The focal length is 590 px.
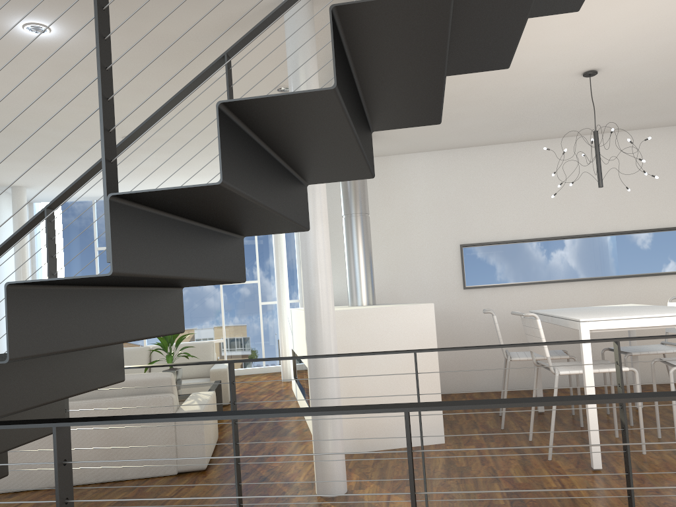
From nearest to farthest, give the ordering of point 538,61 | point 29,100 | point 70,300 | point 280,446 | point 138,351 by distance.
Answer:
point 70,300
point 538,61
point 280,446
point 29,100
point 138,351

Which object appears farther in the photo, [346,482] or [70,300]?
[346,482]

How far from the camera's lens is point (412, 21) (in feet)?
4.11

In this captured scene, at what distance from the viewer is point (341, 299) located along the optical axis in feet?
17.8

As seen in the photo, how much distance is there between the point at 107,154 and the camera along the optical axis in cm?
123

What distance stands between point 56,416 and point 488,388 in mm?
3916

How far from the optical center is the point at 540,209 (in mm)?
5211

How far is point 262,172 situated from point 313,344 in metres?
1.39

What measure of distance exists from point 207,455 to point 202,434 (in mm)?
142

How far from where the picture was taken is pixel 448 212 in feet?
17.5

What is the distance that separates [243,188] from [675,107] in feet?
14.4

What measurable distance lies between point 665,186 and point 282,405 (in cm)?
385

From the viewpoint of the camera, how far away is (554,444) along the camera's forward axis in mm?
3323

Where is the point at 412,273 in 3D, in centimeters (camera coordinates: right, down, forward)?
(68, 4, 535)

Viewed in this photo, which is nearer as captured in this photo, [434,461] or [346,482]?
[346,482]

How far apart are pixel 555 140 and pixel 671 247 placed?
1.37 metres

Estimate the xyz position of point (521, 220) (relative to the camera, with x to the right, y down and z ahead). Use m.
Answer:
(1.64, -0.44, 5.23)

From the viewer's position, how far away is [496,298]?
524cm

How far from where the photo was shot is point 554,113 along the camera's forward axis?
446cm

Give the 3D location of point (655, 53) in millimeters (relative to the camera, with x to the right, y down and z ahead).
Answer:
(1845, -1248, 3397)

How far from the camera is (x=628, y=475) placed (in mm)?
1983

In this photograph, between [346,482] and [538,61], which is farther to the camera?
[538,61]

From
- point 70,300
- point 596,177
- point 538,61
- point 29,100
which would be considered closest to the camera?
point 70,300
